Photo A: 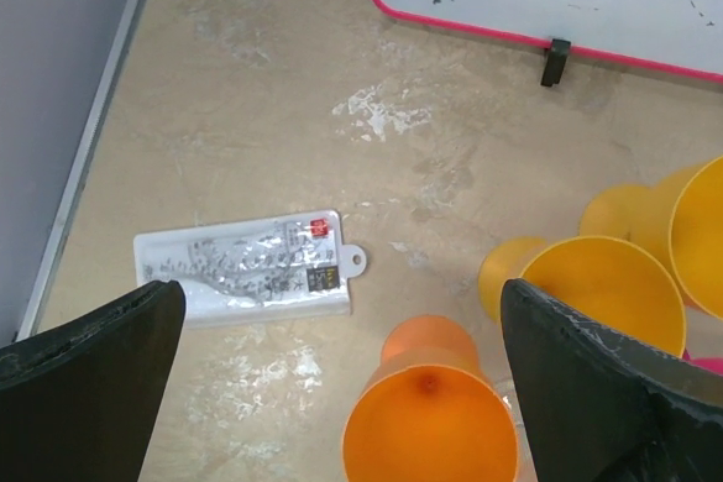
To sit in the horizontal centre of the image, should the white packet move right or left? right
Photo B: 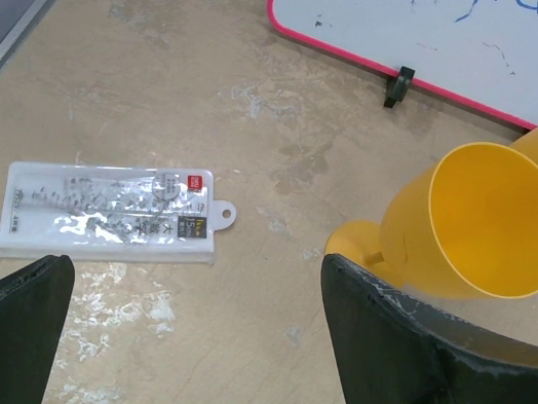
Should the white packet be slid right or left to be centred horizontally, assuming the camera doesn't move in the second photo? right
